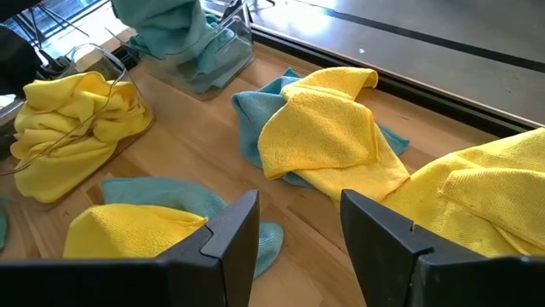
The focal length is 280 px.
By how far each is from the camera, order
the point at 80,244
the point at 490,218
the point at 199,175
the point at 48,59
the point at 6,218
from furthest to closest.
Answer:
the point at 48,59, the point at 6,218, the point at 199,175, the point at 80,244, the point at 490,218

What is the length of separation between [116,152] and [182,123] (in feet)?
0.397

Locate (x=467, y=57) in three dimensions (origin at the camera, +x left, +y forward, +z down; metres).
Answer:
(-1.086, 1.573, -0.551)

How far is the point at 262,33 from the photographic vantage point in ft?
1.808

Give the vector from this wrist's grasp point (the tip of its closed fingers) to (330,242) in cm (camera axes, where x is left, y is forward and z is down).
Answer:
(-4.8, 19.9, 8.1)

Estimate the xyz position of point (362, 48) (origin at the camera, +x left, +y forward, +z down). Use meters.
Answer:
(-0.554, 1.812, -0.693)

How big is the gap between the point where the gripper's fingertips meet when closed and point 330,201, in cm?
23.6

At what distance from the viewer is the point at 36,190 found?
0.407m

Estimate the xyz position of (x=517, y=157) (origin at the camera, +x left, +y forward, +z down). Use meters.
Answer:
(-0.255, 0.291, 0.004)

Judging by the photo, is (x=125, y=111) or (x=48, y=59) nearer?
(x=125, y=111)

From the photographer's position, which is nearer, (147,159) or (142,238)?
(142,238)

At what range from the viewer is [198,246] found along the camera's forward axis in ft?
0.205

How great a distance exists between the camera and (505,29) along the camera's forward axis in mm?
1633

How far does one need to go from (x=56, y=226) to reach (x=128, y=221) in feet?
0.638

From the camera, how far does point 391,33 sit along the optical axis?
1.832 meters

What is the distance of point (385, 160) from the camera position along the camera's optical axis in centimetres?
33.1

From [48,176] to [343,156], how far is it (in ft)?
1.398

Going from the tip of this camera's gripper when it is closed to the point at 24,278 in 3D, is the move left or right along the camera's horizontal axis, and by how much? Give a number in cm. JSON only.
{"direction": "left", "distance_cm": 4.3}

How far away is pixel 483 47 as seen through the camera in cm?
159.3

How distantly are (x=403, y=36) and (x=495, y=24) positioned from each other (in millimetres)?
525

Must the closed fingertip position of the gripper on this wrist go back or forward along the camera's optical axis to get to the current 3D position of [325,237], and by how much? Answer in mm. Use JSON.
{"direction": "forward", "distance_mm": 203}

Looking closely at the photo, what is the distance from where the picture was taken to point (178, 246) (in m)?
0.063

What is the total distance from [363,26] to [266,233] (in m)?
2.002

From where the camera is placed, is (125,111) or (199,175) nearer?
(199,175)

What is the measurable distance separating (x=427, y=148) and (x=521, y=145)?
9.0cm

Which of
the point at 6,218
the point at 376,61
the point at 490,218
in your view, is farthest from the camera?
the point at 376,61

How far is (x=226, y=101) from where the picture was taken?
0.480 metres
